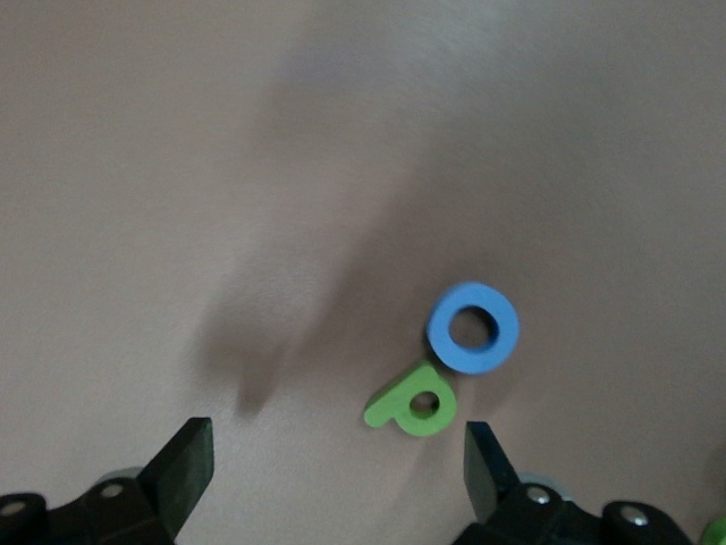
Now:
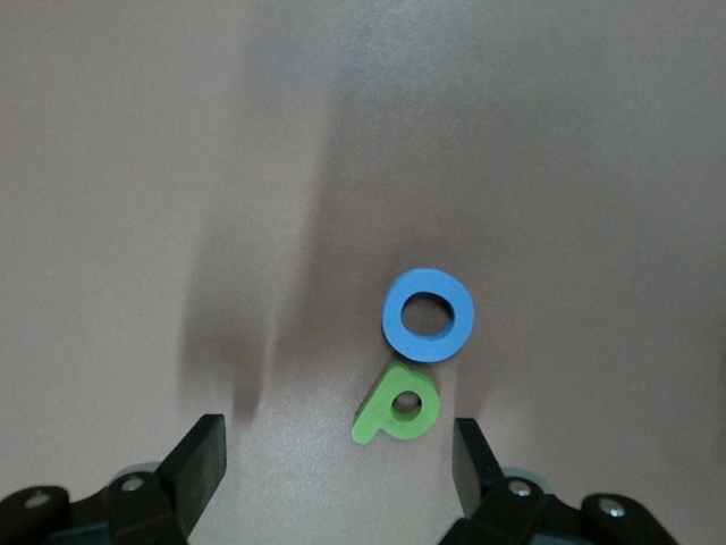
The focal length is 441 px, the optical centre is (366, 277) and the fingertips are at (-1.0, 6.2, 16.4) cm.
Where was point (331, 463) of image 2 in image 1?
[338, 441]
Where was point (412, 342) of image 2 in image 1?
[451, 348]
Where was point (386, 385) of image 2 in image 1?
[409, 381]
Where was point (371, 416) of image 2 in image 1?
[387, 404]
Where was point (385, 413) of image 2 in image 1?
[402, 405]
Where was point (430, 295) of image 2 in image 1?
[478, 310]
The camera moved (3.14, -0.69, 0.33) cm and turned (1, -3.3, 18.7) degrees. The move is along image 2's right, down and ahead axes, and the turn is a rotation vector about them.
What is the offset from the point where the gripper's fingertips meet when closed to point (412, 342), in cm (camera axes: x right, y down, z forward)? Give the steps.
Same point in image 1: (451, 348)
Lens distortion: small
Corrected for the turn = (451, 348) rotated by (-1, 3.3, -18.7) degrees = (497, 321)
Parallax in x = 497 − 412 = 85 px
Pixels from centre = 497 − 366 = 131 px
Depth = (focal length × move right − pixels from centre × move ahead) ÷ parallax = (441 × 3.14 − 131 × 0.33) ÷ 85 = (1384.74 − 43.23) ÷ 85 = 1341.51 ÷ 85 = 15.8 cm
Right of the camera = (x − centre x) × depth ÷ focal length = (412 − 366) × 15.8 ÷ 441 = 1.6 cm
Down from the camera = (y − centre y) × depth ÷ focal length = (342 − 277) × 15.8 ÷ 441 = 2.3 cm
From the fingertips = (right, down, depth) − fingertips = (1.6, 2.3, 15.8) − (-1.0, 6.2, 16.4) = (2.6, -3.9, -0.6) cm
If I closed now, would that point be between the fingertips? no
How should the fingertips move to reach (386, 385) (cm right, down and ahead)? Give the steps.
Same point in image 1: (409, 381)
Lens distortion: small
Corrected for the turn = (409, 381) rotated by (-1, 3.3, -18.7) degrees = (467, 366)
Parallax in x = 467 − 386 = 81 px
Pixels from centre = 467 − 366 = 101 px
Depth = (focal length × move right − pixels from centre × move ahead) ÷ parallax = (441 × 3.14 − 101 × 0.33) ÷ 81 = (1384.74 − 33.33) ÷ 81 = 1351.41 ÷ 81 = 16.7 cm
Right of the camera = (x − centre x) × depth ÷ focal length = (386 − 366) × 16.7 ÷ 441 = 0.8 cm
Down from the camera = (y − centre y) × depth ÷ focal length = (385 − 277) × 16.7 ÷ 441 = 4.1 cm
From the fingertips = (right, down, depth) − fingertips = (0.8, 4.1, 16.7) − (-1.0, 6.2, 16.4) = (1.8, -2.1, 0.3) cm
If I closed now, would that point be between the fingertips? no
